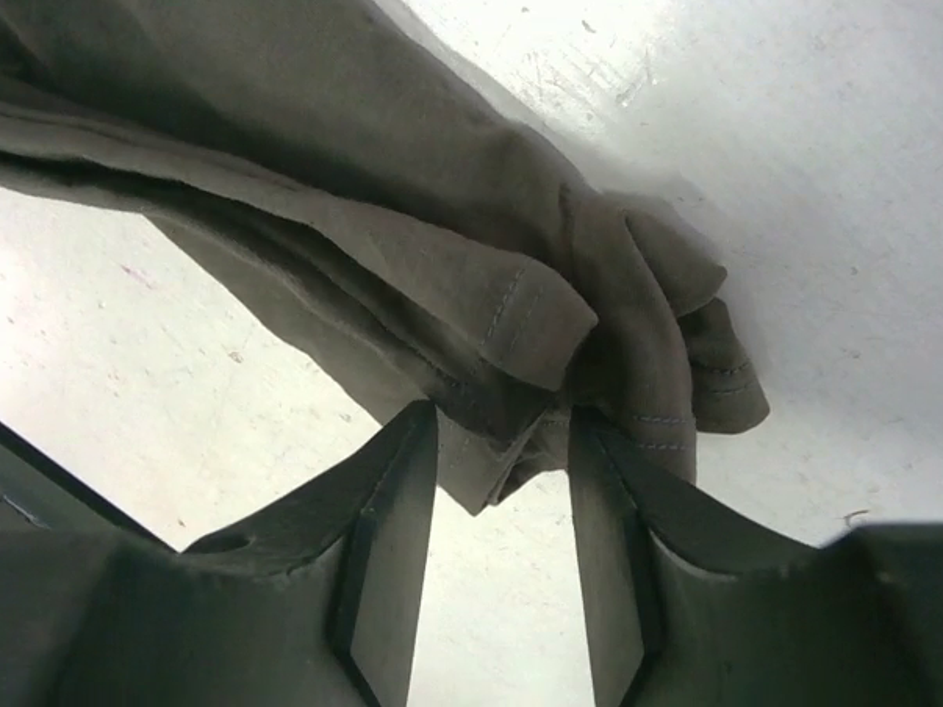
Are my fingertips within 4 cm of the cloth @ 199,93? No.
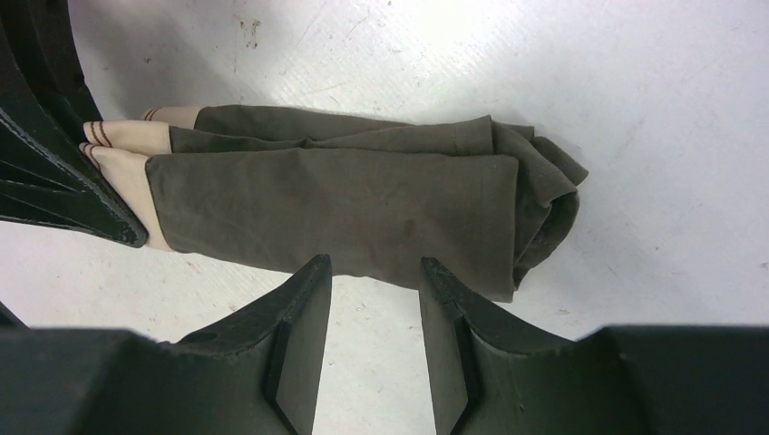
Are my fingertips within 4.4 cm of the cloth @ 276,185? No.
